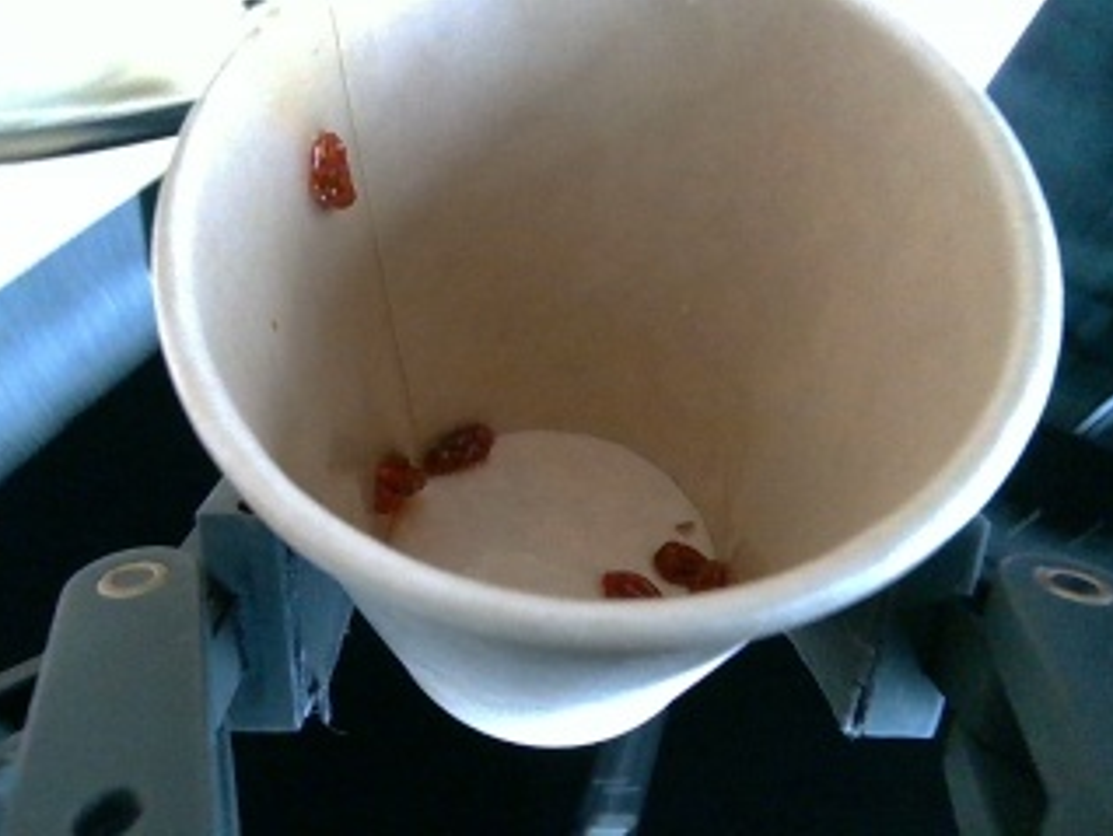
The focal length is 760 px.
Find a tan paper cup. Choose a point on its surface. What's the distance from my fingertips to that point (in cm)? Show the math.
Where the fingertips would meet: pixel (551, 474), depth ≈ 11.2 cm
Tan paper cup: pixel (621, 187), depth ≈ 10.2 cm
Ahead = object depth - fingertip depth = 10.2 - 11.2 = -1.0 cm
Right of the fingertips ≈ 0.9 cm
Down from the fingertips ≈ -4.0 cm
Total distance = sqrt(ahead^2 + right^2 + down^2) = sqrt((-1.0)^2 + 0.9^2 + (-4.0)^2) = 4.2 cm
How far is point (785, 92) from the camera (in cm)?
8.2
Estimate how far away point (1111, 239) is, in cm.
177.2
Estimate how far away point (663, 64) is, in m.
0.087
